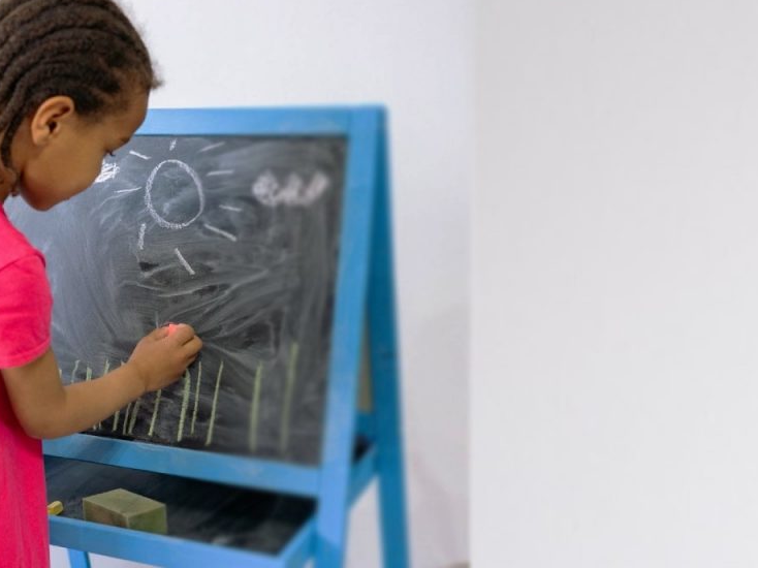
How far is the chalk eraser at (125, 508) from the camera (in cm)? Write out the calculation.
Opposite edges: (81, 500), (167, 517)
Real span ≈ 9.6 cm
Span in the image = sqrt((167 - 81)^2 + (517 - 500)^2) = 88 px
Focal length ≈ 1040 px
Distance from the camera = focal length * real span / span in the image = 1040 * 9.6 / 88 = 113.5 cm
